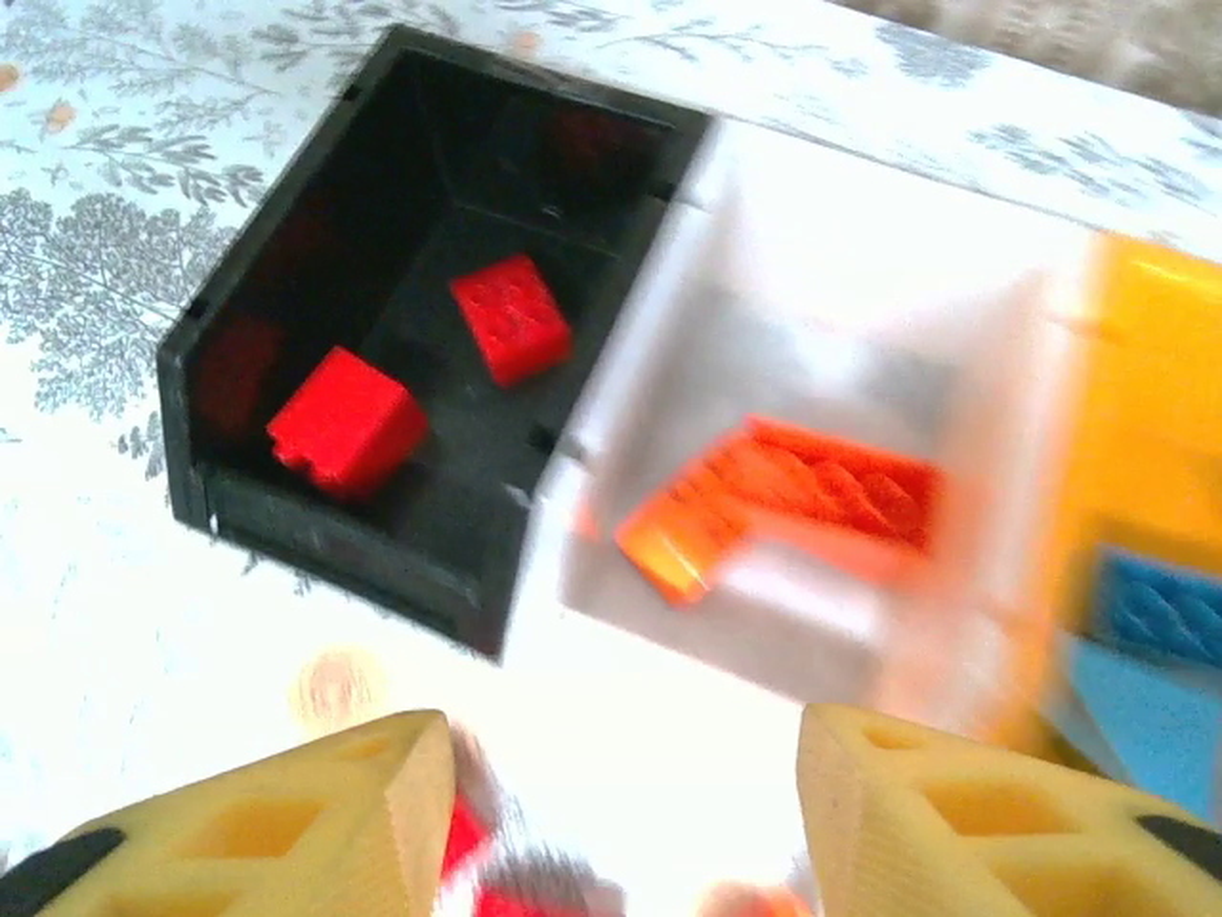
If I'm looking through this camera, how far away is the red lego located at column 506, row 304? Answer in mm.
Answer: 280
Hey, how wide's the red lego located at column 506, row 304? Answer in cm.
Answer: 3.2
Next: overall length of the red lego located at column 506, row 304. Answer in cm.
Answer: 4.7
